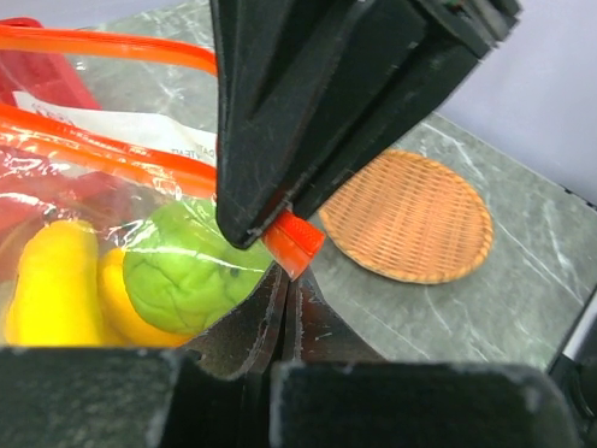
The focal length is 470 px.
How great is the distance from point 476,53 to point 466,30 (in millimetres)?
11

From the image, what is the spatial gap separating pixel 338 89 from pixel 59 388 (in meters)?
0.088

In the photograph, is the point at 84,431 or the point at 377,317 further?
the point at 377,317

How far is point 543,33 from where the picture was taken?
20.76 inches

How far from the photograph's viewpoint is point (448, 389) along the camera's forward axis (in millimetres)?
32

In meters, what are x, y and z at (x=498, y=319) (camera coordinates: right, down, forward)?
(0.182, 0.087, 0.424)

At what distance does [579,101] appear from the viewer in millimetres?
540

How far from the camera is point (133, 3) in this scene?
0.713 metres

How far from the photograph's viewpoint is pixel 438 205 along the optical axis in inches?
19.50

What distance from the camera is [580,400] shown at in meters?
0.363

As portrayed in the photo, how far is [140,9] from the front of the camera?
0.728 m

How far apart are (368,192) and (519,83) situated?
26.0 cm

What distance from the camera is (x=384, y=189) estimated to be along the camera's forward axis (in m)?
0.504

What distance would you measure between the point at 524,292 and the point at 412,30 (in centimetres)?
41.2

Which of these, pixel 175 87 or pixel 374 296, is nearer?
pixel 374 296

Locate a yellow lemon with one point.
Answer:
(49, 284)

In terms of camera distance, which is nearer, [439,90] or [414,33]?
[414,33]

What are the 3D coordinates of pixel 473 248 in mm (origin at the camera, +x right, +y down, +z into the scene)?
(169, 24, 450)
